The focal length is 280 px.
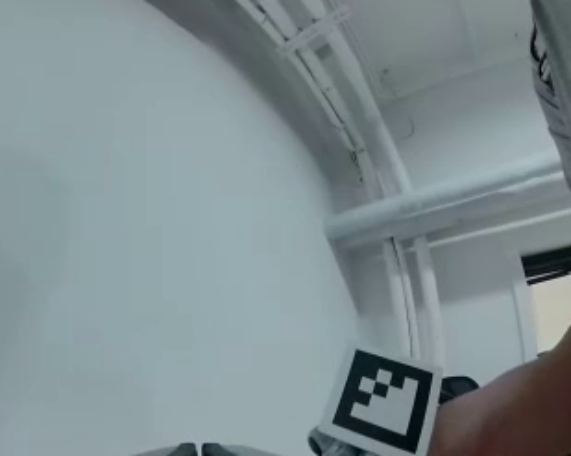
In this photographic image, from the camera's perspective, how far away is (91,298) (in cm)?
36.6

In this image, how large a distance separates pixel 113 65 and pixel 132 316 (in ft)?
2.19

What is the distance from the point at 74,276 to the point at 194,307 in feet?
0.90

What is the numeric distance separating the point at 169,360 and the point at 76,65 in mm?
723

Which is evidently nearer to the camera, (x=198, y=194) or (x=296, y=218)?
(x=198, y=194)

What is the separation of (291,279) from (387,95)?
1529 millimetres

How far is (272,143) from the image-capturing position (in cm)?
128.1

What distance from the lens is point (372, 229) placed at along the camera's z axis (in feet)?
5.08

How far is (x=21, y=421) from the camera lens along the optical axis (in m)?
0.19

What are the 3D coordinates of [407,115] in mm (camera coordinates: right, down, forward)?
(780, -720, 1837)

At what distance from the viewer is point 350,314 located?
5.178 feet

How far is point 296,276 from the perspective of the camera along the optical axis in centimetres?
107.1

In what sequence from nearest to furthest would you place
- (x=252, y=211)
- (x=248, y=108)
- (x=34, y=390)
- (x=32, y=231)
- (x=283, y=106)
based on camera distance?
(x=34, y=390)
(x=32, y=231)
(x=252, y=211)
(x=248, y=108)
(x=283, y=106)

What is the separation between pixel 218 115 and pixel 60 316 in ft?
2.80

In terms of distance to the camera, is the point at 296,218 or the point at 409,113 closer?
the point at 296,218

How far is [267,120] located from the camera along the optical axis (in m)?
1.33

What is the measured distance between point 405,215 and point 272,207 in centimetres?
75.3

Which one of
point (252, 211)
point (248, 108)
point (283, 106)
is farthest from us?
point (283, 106)

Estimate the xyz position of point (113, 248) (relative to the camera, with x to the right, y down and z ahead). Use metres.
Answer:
(-0.306, 0.024, 0.444)

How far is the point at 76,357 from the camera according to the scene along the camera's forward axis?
0.30 m

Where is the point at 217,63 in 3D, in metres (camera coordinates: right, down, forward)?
(-0.242, -0.701, 1.136)

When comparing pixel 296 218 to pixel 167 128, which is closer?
pixel 167 128

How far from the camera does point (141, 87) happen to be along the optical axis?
699mm
